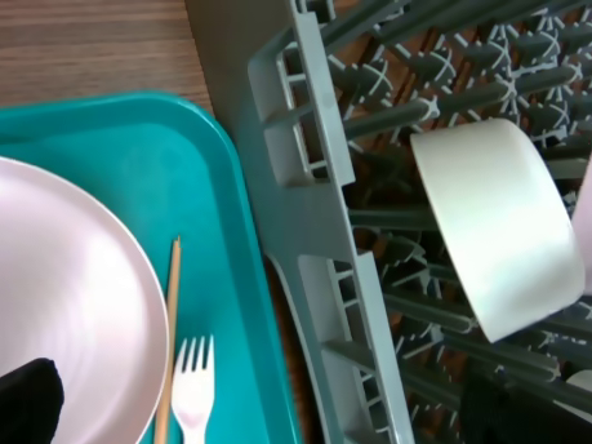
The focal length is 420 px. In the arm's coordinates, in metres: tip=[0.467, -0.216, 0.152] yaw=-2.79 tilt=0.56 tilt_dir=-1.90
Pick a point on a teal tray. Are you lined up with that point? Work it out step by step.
Teal tray: at (136, 146)
Where the gripper would land: (164, 290)
Offset right in the picture: about -0.013 m
Offset up in the picture: about 0.077 m
Picture right, in the arm's axes = (cos(yaw), sin(yaw)) = (cos(-2.79), sin(-2.79)) = (-0.939, -0.344)
Picture up, in the arm's axes = (-sin(yaw), cos(yaw)) = (0.344, -0.939)
Move = offset right * picture right + offset up * picture up = -0.013 * (-0.939, -0.344) + 0.077 * (0.344, -0.939) = (0.039, -0.068) m
Goal = tip + move = (0.467, -0.216) + (0.039, -0.068) = (0.506, -0.284) m
Distance to move = sqrt(0.039^2 + (-0.068)^2) = 0.078 m
Lined up (within 0.02 m)? 0.078 >= 0.02, so no
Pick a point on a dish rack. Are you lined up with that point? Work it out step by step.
Dish rack: at (342, 76)
Where the gripper would land: (164, 290)
Offset right in the picture: about 0.110 m
Offset up in the picture: about 0.128 m
Picture right, in the arm's axes = (cos(yaw), sin(yaw)) = (cos(-2.79), sin(-2.79)) = (-0.939, -0.344)
Picture up, in the arm's axes = (-sin(yaw), cos(yaw)) = (0.344, -0.939)
Move = offset right * picture right + offset up * picture up = 0.110 * (-0.939, -0.344) + 0.128 * (0.344, -0.939) = (-0.059, -0.158) m
Goal = tip + move = (0.467, -0.216) + (-0.059, -0.158) = (0.408, -0.374) m
Distance to move = sqrt((-0.059)^2 + (-0.158)^2) = 0.169 m
Lined up (within 0.02 m)? 0.169 >= 0.02, so no
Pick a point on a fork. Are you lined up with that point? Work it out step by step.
Fork: at (192, 385)
Where the gripper would land: (164, 290)
Offset right in the picture: about 0.018 m
Offset up in the picture: about -0.058 m
Picture right, in the arm's axes = (cos(yaw), sin(yaw)) = (cos(-2.79), sin(-2.79)) = (-0.939, -0.344)
Picture up, in the arm's axes = (-sin(yaw), cos(yaw)) = (0.344, -0.939)
Move = offset right * picture right + offset up * picture up = 0.018 * (-0.939, -0.344) + (-0.058) * (0.344, -0.939) = (-0.037, 0.048) m
Goal = tip + move = (0.467, -0.216) + (-0.037, 0.048) = (0.430, -0.168) m
Distance to move = sqrt((-0.037)^2 + 0.048^2) = 0.061 m
Lined up (within 0.02 m)? 0.061 >= 0.02, so no
